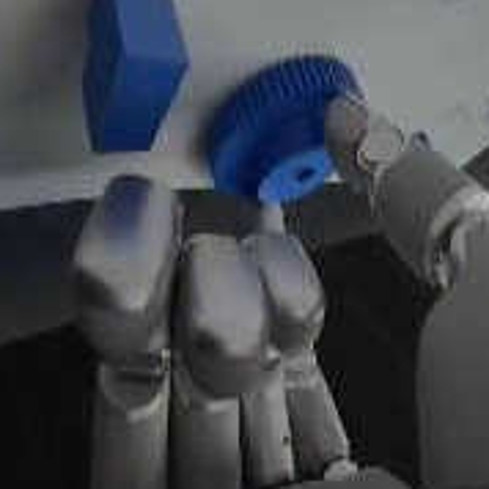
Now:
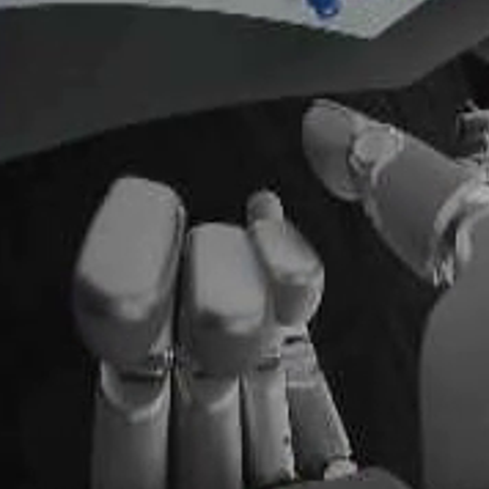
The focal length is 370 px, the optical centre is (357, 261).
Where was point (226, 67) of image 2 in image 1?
[312, 222]
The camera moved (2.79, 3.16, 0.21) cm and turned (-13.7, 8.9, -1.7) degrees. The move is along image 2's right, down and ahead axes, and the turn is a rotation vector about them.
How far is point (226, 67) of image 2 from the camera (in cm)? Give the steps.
In image 1: (312, 222)
Lens distortion: too large to triangulate
Depth ≈ 28.5 cm
